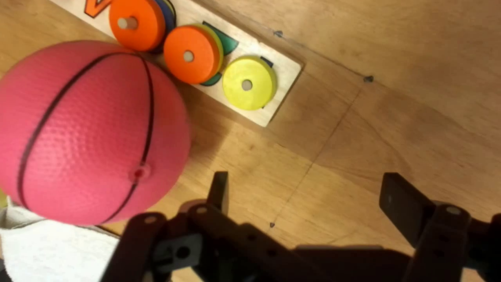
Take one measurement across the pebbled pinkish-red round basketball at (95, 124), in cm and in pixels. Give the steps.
Actual size ~ 10.6 cm
Opposite edges: (95, 40), (95, 225)
Size in the image = 225 - 40 = 185 px
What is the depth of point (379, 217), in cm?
23.6
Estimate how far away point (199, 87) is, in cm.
21.4
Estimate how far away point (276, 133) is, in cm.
22.8
